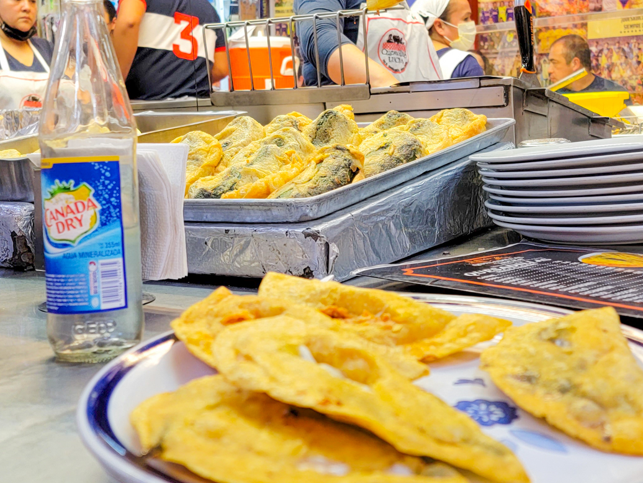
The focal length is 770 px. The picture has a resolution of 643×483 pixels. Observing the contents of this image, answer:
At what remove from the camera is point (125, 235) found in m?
0.83

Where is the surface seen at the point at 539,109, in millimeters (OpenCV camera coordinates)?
(557, -337, 1935)

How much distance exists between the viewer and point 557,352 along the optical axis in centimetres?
59

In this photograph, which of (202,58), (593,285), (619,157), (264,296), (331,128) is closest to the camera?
(264,296)

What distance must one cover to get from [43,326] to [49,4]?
7899mm

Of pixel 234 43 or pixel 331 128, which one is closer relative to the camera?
pixel 331 128

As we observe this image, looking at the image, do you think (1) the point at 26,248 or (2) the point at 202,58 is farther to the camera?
(2) the point at 202,58

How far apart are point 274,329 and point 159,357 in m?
0.16

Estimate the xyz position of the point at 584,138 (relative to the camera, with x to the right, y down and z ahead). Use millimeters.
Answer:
(814, -317, 2336)

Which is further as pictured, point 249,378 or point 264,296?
point 264,296

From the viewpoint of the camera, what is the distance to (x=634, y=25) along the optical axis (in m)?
7.72

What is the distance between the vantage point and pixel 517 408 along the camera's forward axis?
58 cm

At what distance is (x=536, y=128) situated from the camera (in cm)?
193

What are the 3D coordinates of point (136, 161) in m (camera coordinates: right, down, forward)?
(-0.23, -0.10, 0.97)

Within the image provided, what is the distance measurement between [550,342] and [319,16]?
141cm

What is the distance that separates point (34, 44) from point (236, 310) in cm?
439

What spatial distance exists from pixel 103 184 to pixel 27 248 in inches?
29.5

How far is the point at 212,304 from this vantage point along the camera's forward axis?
0.72 metres

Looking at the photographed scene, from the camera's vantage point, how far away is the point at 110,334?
89cm

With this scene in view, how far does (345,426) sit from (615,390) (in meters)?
0.19

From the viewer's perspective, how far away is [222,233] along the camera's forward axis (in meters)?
1.20

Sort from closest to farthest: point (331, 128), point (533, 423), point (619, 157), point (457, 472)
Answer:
point (457, 472) < point (533, 423) < point (619, 157) < point (331, 128)

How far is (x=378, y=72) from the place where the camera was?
2.38 m
